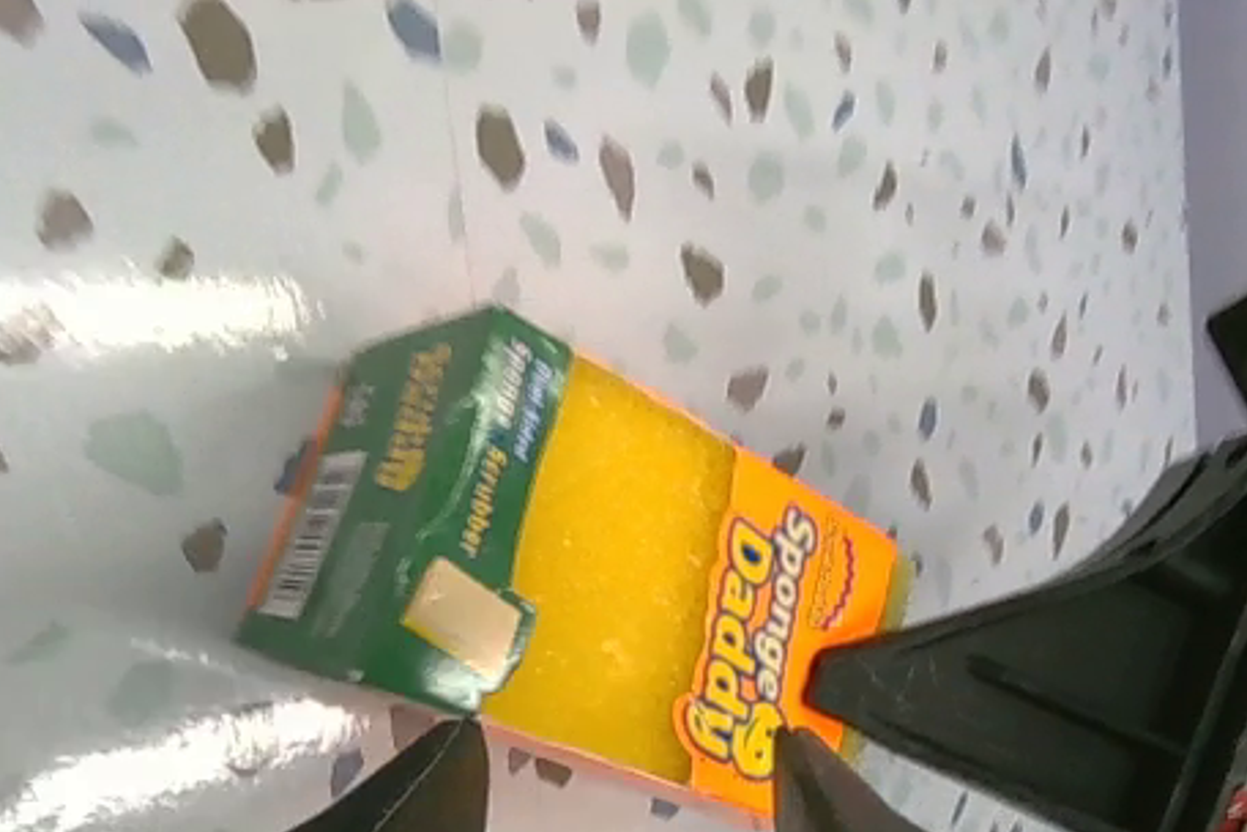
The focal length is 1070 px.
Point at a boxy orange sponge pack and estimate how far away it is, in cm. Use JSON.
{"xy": [518, 540], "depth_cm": 19.0}
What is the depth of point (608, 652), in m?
0.20
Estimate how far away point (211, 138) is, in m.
0.22
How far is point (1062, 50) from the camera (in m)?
0.50
